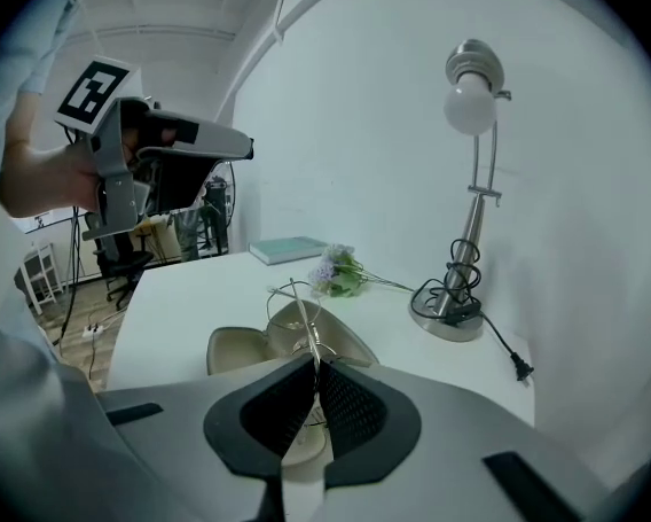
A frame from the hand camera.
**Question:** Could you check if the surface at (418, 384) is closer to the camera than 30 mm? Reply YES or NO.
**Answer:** NO

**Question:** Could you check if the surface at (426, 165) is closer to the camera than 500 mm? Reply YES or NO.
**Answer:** YES

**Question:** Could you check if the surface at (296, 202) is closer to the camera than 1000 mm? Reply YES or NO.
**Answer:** YES

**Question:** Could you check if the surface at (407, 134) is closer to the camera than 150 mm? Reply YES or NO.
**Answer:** NO

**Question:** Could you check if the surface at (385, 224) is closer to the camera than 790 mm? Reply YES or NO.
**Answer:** YES

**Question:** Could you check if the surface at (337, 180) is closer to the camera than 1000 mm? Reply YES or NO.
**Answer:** YES

